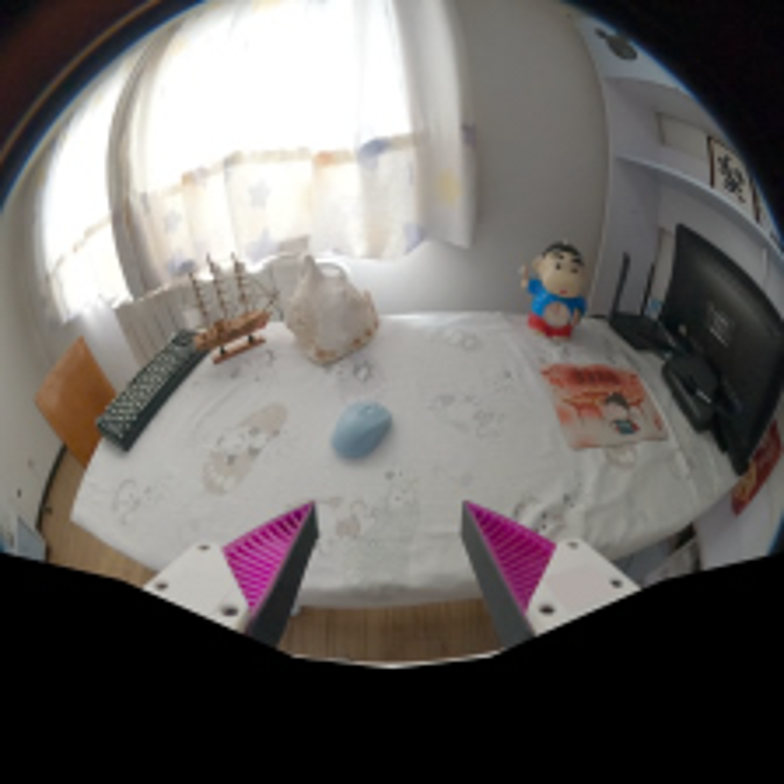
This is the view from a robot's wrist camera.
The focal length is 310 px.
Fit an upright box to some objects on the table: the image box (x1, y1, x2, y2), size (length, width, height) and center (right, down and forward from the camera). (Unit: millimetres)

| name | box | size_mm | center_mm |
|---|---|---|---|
| blue computer mouse | [332, 402, 392, 458] | [87, 60, 31] | [-45, 54, 435] |

